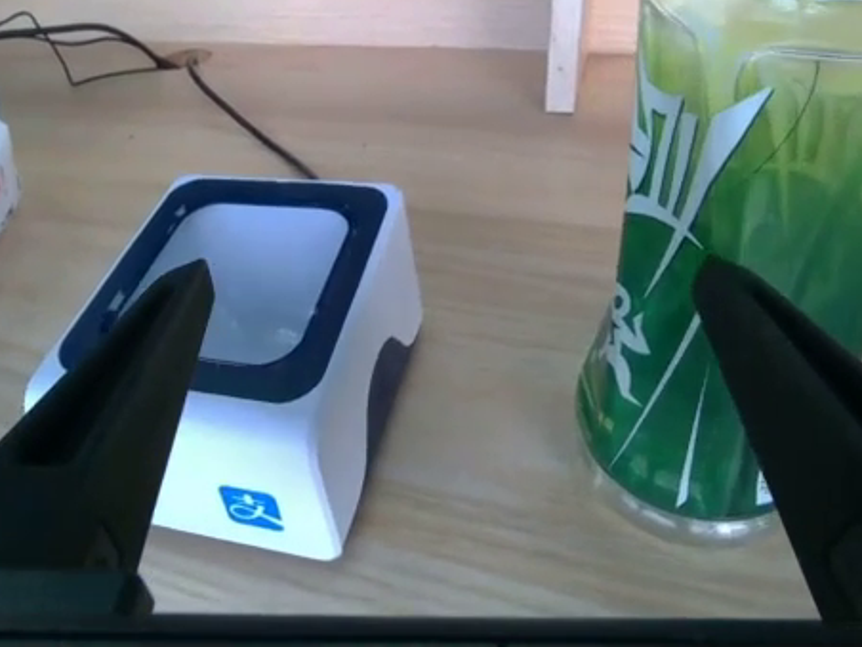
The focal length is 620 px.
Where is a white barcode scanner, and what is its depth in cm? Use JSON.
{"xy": [302, 243], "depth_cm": 21.6}
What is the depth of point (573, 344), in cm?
24.9
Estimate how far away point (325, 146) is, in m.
0.402
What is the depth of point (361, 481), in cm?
19.2
